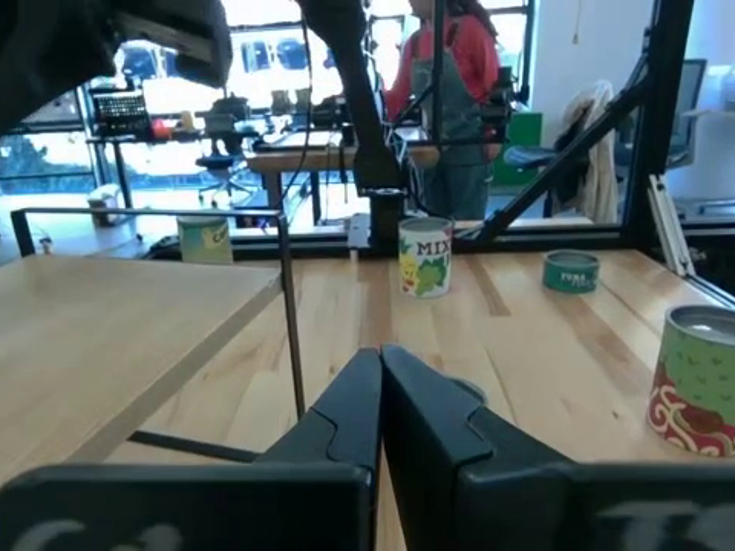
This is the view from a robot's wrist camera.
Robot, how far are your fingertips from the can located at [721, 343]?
0.303 m
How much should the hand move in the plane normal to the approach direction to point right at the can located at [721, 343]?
0.231 m to the right / 0.085 m down
